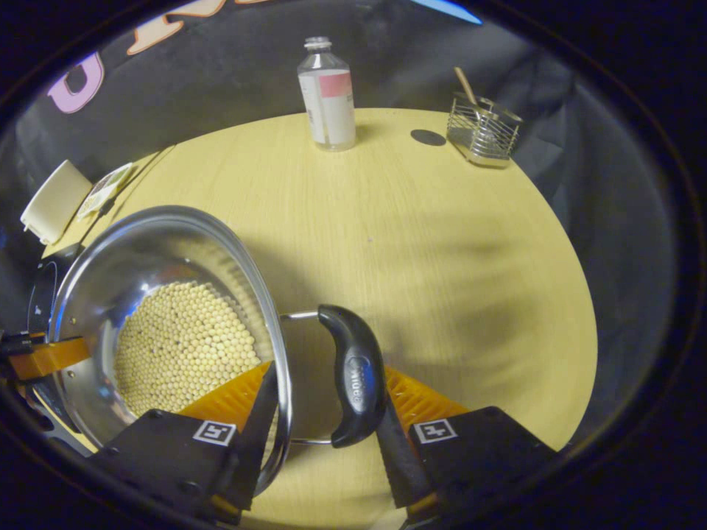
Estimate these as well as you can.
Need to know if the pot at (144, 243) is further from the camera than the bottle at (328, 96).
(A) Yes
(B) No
(B)
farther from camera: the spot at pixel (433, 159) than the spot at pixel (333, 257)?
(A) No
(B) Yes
(B)
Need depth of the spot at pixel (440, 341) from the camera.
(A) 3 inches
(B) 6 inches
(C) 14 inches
(B)
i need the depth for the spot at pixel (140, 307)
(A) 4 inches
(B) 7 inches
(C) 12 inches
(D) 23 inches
(B)
